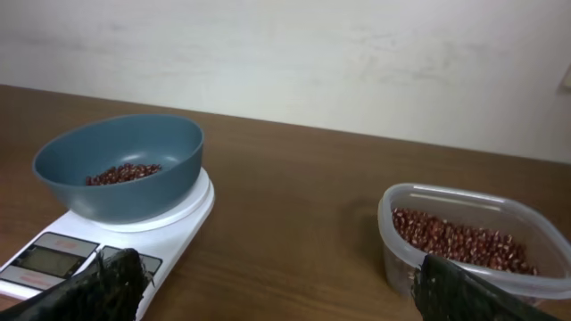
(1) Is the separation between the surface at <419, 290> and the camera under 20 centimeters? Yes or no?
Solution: yes
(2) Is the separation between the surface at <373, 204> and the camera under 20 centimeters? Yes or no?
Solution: no
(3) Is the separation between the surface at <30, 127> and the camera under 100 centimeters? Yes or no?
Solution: yes
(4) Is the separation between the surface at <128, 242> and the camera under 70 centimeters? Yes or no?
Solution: yes
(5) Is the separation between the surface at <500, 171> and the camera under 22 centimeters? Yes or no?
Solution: no
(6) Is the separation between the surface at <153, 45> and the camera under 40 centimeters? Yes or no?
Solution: no
